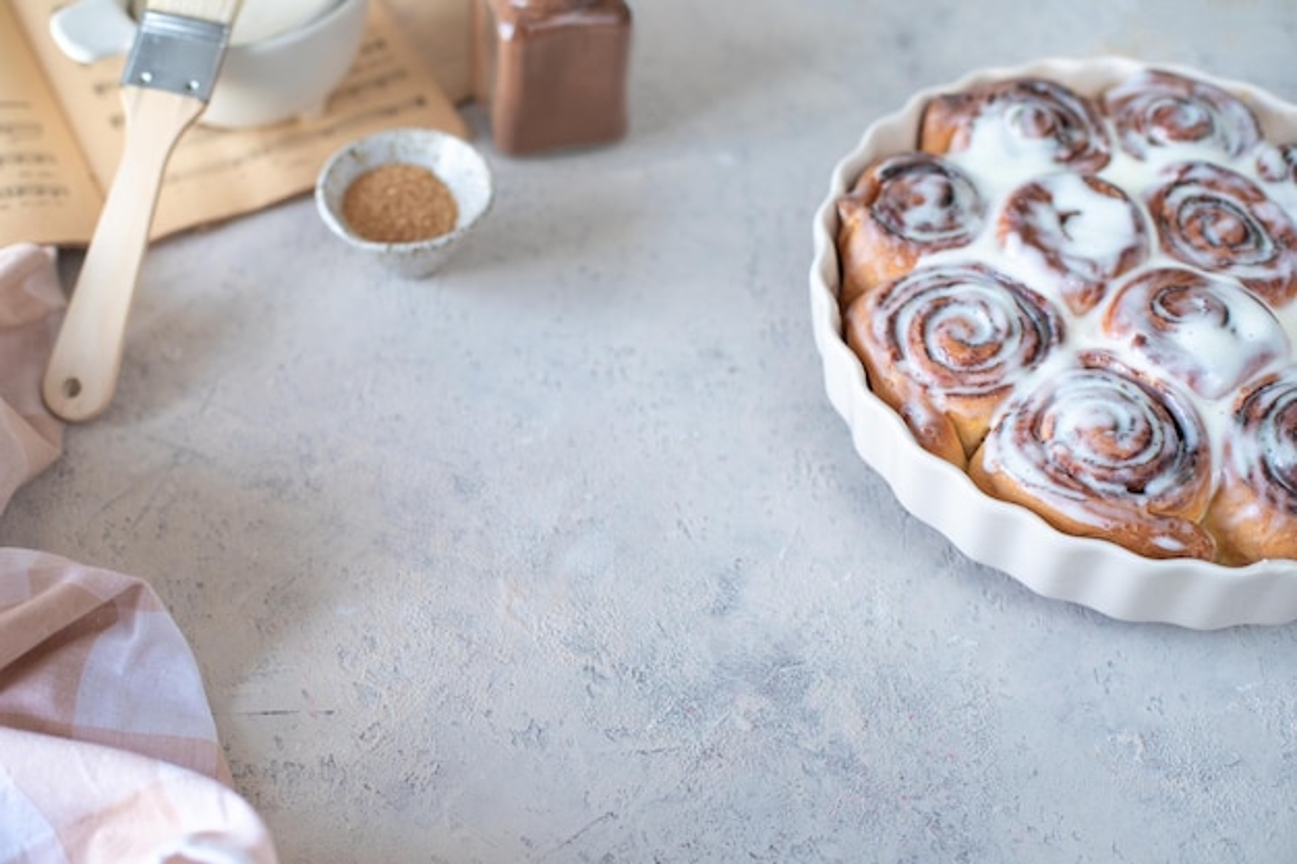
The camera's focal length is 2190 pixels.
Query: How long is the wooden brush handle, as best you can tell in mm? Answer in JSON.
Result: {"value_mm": 131}
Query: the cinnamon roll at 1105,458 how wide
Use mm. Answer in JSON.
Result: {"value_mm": 77}
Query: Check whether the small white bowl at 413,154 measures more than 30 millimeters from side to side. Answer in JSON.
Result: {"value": true}
